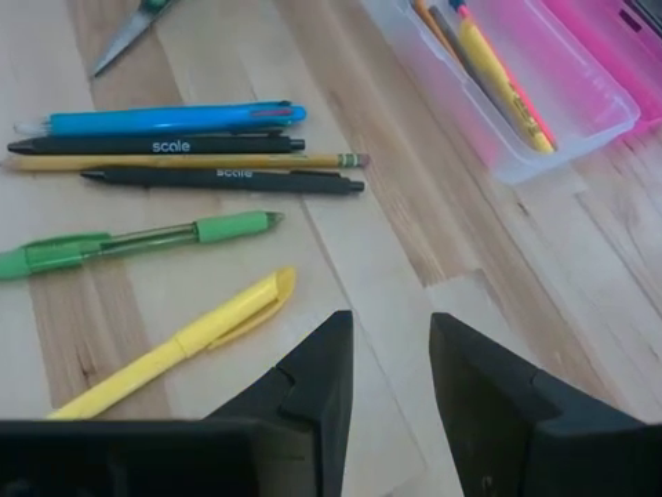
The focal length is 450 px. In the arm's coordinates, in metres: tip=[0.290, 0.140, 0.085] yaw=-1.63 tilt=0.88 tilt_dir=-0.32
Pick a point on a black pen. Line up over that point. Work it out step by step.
Black pen: pixel (298, 181)
Where the gripper would land: (301, 399)
Offset right in the picture ≈ -0.009 m
Offset up in the picture ≈ 0.115 m
Picture right, in the arm's axes = (cos(yaw), sin(yaw)) = (cos(-1.63), sin(-1.63)) = (-0.059, -0.998)
Picture up, in the arm's axes = (-sin(yaw), cos(yaw)) = (0.998, -0.059)
Move = offset right · picture right + offset up · picture up = -0.009 · (-0.059, -0.998) + 0.115 · (0.998, -0.059) = (0.115, 0.002) m
Target = tip + move = (0.290, 0.140) + (0.115, 0.002) = (0.405, 0.142) m
Length of the move = √(0.115² + 0.002²) = 0.115 m
Lined up already (within 0.02 m)? 0.115 ≥ 0.02, so no
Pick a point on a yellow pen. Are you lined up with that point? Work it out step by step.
Yellow pen: pixel (258, 303)
Where the gripper would land: (301, 399)
Offset right in the picture ≈ -0.024 m
Offset up in the picture ≈ 0.041 m
Picture right, in the arm's axes = (cos(yaw), sin(yaw)) = (cos(-1.63), sin(-1.63)) = (-0.059, -0.998)
Picture up, in the arm's axes = (-sin(yaw), cos(yaw)) = (0.998, -0.059)
Move = offset right · picture right + offset up · picture up = -0.024 · (-0.059, -0.998) + 0.041 · (0.998, -0.059) = (0.042, 0.022) m
Target = tip + move = (0.290, 0.140) + (0.042, 0.022) = (0.332, 0.162) m
Length of the move = √(0.042² + 0.022²) = 0.047 m
Lined up (within 0.02 m)? 0.047 ≥ 0.02, so no
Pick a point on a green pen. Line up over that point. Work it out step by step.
Green pen: pixel (62, 253)
Where the gripper would land: (301, 399)
Offset right in the picture ≈ -0.108 m
Offset up in the picture ≈ 0.054 m
Picture right, in the arm's axes = (cos(yaw), sin(yaw)) = (cos(-1.63), sin(-1.63)) = (-0.059, -0.998)
Picture up, in the arm's axes = (-sin(yaw), cos(yaw)) = (0.998, -0.059)
Move = offset right · picture right + offset up · picture up = -0.108 · (-0.059, -0.998) + 0.054 · (0.998, -0.059) = (0.060, 0.105) m
Target = tip + move = (0.290, 0.140) + (0.060, 0.105) = (0.350, 0.245) m
Length of the move = √(0.060² + 0.105²) = 0.121 m
Lined up already (within 0.02 m)? 0.121 ≥ 0.02, so no
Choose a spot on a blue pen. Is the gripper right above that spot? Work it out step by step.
Blue pen: pixel (240, 118)
Where the gripper would land: (301, 399)
Offset right in the picture ≈ -0.045 m
Offset up in the picture ≈ 0.151 m
Picture right, in the arm's axes = (cos(yaw), sin(yaw)) = (cos(-1.63), sin(-1.63)) = (-0.059, -0.998)
Picture up, in the arm's axes = (-sin(yaw), cos(yaw)) = (0.998, -0.059)
Move = offset right · picture right + offset up · picture up = -0.045 · (-0.059, -0.998) + 0.151 · (0.998, -0.059) = (0.153, 0.036) m
Target = tip + move = (0.290, 0.140) + (0.153, 0.036) = (0.443, 0.176) m
Length of the move = √(0.153² + 0.036²) = 0.157 m
Lined up (within 0.02 m)? 0.157 ≥ 0.02, so no
